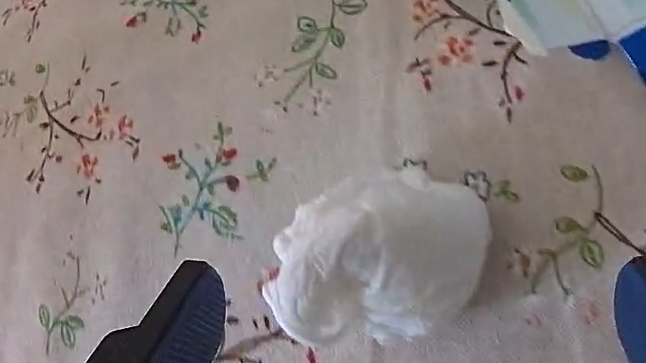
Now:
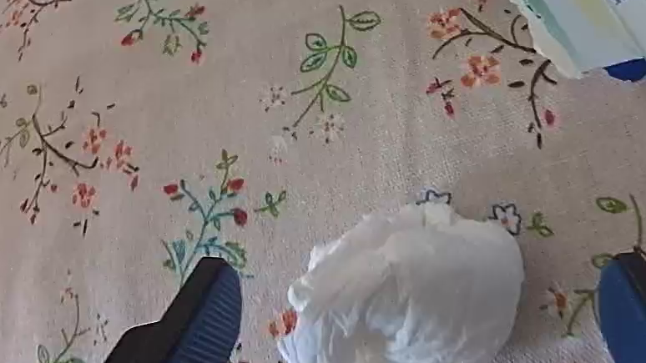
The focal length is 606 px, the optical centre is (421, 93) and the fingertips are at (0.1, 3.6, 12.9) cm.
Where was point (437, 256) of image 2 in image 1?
[408, 208]
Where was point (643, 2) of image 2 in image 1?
out of view
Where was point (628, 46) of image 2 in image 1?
[593, 28]
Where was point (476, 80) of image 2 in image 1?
[452, 59]
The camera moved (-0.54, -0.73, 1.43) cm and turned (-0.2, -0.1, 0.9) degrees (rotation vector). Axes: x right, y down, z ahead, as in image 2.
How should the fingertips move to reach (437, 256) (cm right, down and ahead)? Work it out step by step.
Same point in image 1: (408, 208)
Lens distortion: small
Without the rotation = (408, 208) rotated by (0.2, 0.1, -0.9) degrees = (411, 206)
Shift in y = 206 - 256 = -50 px
Pixels from centre = 206 - 93 = 113 px
Depth = (focal length * move down - pixels from centre * move ahead) / shift = (606 * (-0.73) - 113 * 1.43) / (-50) = (-442.38 - 161.59) / (-50) = -603.97 / (-50) = 12.1 cm
Right of the camera = (x - centre x) * depth / focal length = (437 - 421) * 12.1 / 606 = 0.3 cm
Down from the camera = (y - centre y) * depth / focal length = (256 - 93) * 12.1 / 606 = 3.3 cm
From the fingertips = (right, down, depth) - fingertips = (0.3, 3.3, 12.1) - (0.1, 3.6, 12.9) = (0.2, -0.3, -0.8) cm
Between the fingers? yes
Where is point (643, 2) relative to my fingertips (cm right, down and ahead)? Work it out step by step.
Same point in image 1: out of view, so can't triangulate
Depth: about 15.4 cm
Right of the camera: about 6.0 cm
Down from the camera: about -2.4 cm
From the fingertips = (right, down, depth) - fingertips = (6.0, -2.4, 15.4) - (0.1, 3.6, 12.9) = (5.9, -6.0, 2.5) cm
Between the fingers? no
